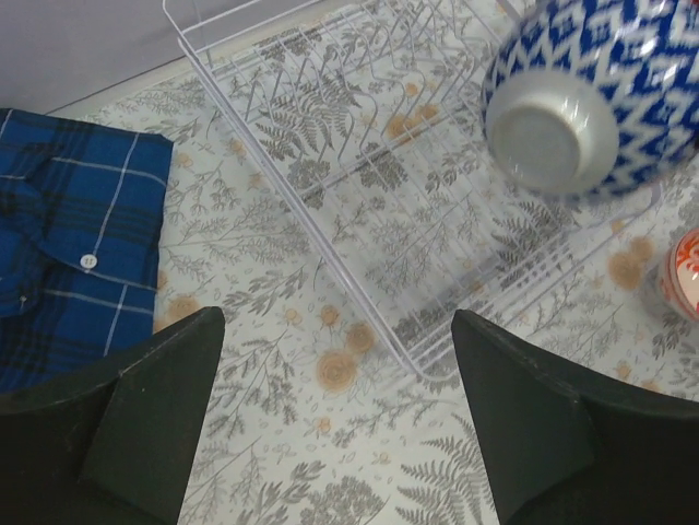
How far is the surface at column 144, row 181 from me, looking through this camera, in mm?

411 mm

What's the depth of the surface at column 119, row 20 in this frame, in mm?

412 mm

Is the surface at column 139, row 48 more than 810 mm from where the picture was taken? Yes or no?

No

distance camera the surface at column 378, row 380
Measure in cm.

42.8 cm

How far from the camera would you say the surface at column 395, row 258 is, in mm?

464 mm

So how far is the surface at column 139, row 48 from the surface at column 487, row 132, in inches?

15.9 in

